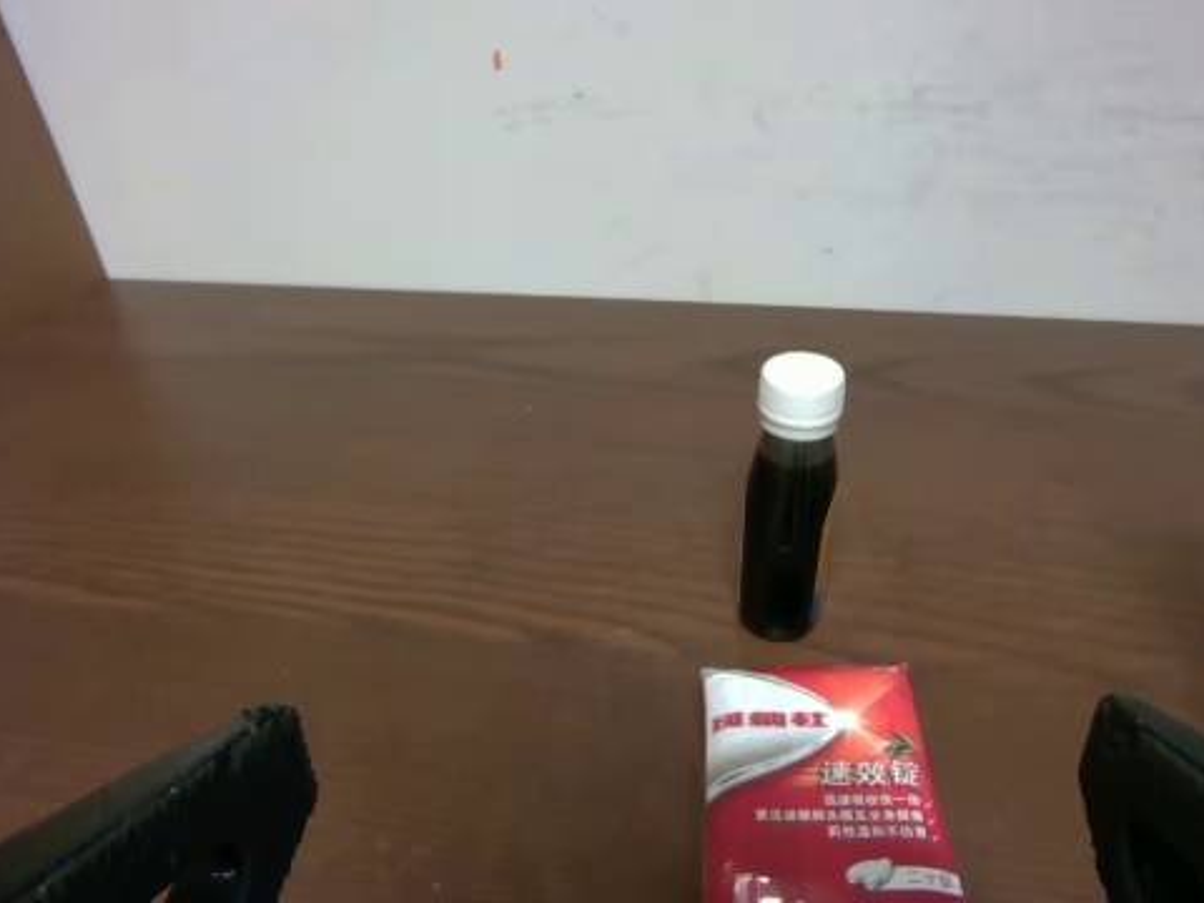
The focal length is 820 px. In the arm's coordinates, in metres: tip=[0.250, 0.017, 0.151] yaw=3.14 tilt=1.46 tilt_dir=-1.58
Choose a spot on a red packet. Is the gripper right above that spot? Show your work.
Red packet: pixel (826, 823)
Spot straight below the gripper: below the image
Offset right in the image ≈ 0.043 m
Offset up in the image ≈ 0.072 m
Image right, in the arm's axes = (cos(yaw), sin(yaw)) = (cos(3.14), sin(3.14)) = (-1.000, 0.002)
Image up, in the arm's axes = (-sin(yaw), cos(yaw)) = (-0.002, -1.000)
Move = offset right · image right + offset up · image up = 0.043 · (-1.000, 0.002) + 0.072 · (-0.002, -1.000) = (-0.043, -0.072) m
Target = tip + move = (0.250, 0.017) + (-0.043, -0.072) = (0.207, -0.055) m
Distance to move = √((-0.043)² + (-0.072)²) = 0.084 m
Lined up (within 0.02 m)? 0.084 ≥ 0.02, so no
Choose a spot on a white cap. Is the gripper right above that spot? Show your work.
White cap: pixel (803, 377)
Spot straight below the gripper: below the image
Offset right in the image ≈ 0.044 m
Offset up in the image ≈ 0.188 m
Image right, in the arm's axes = (cos(yaw), sin(yaw)) = (cos(3.14), sin(3.14)) = (-1.000, 0.002)
Image up, in the arm's axes = (-sin(yaw), cos(yaw)) = (-0.002, -1.000)
Move = offset right · image right + offset up · image up = 0.044 · (-1.000, 0.002) + 0.188 · (-0.002, -1.000) = (-0.044, -0.188) m
Target = tip + move = (0.250, 0.017) + (-0.044, -0.188) = (0.206, -0.171) m
Distance to move = √((-0.044)² + (-0.188)²) = 0.193 m
Lined up (within 0.02 m)? 0.193 ≥ 0.02, so no
